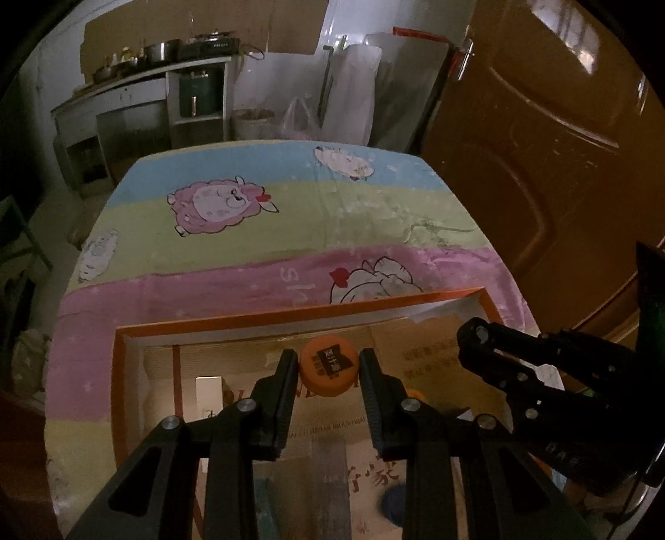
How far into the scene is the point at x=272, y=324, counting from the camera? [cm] The point at x=272, y=324 sits about 17 centimetres away.
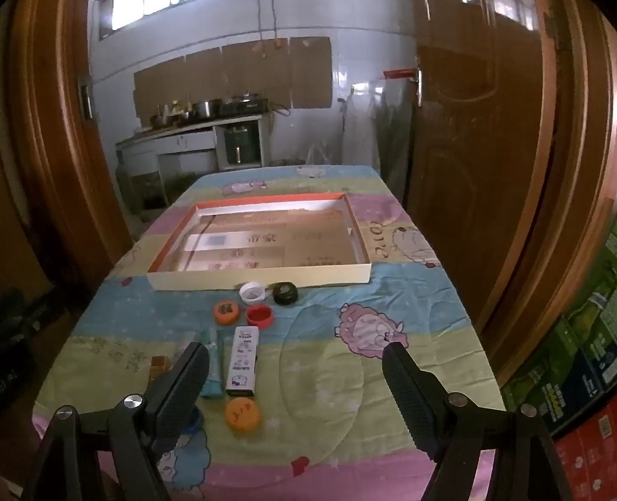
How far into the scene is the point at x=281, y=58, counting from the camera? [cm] The point at x=281, y=58 sits about 179 centimetres away.
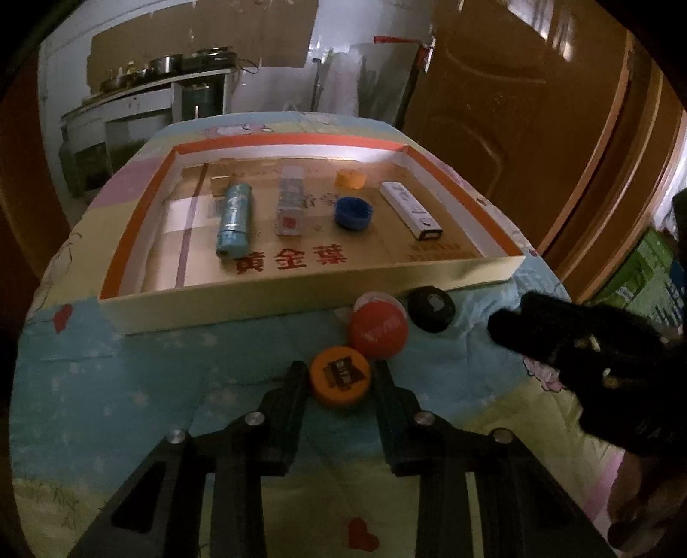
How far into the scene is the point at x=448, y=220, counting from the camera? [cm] The point at x=448, y=220 sits about 25 centimetres away.
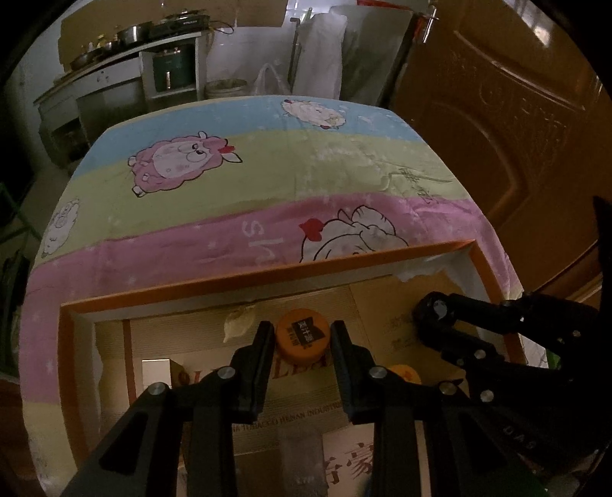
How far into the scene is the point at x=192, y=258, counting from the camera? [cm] The point at x=192, y=258 sits about 15 centimetres away.
